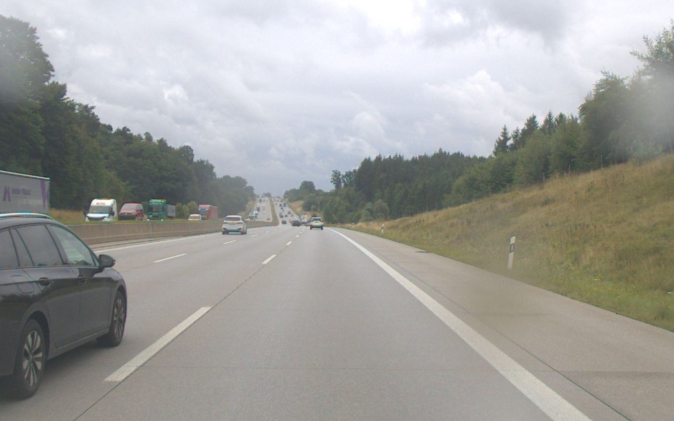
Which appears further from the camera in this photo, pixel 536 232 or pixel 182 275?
pixel 536 232

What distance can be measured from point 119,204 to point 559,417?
69252 mm

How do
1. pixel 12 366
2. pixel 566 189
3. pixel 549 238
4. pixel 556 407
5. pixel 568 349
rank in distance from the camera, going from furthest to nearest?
1. pixel 566 189
2. pixel 549 238
3. pixel 568 349
4. pixel 556 407
5. pixel 12 366

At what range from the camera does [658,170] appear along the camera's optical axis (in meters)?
41.6

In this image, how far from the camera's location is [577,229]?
32.9m

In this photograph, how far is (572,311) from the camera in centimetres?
1342

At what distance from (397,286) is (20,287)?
12219 millimetres

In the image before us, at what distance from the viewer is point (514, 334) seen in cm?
1071

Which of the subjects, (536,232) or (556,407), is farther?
(536,232)

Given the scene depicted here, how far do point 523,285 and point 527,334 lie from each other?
8.13 meters

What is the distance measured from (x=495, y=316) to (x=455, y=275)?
8690 mm

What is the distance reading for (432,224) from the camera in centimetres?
7382

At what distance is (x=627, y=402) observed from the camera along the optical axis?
6756 millimetres

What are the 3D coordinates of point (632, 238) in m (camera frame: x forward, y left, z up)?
(27.80, -10.29, -0.91)

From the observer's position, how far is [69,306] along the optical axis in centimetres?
745

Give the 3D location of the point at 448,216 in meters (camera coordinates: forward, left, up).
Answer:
(73.72, -10.29, -0.57)

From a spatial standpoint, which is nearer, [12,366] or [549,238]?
[12,366]

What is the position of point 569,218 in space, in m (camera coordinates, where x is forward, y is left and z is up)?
(39.18, -11.41, -0.39)

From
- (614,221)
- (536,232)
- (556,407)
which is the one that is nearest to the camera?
(556,407)

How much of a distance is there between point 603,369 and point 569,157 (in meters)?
71.3

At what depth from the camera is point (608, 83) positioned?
6228cm

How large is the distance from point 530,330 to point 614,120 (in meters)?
60.2

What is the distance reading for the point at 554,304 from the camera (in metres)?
14.4
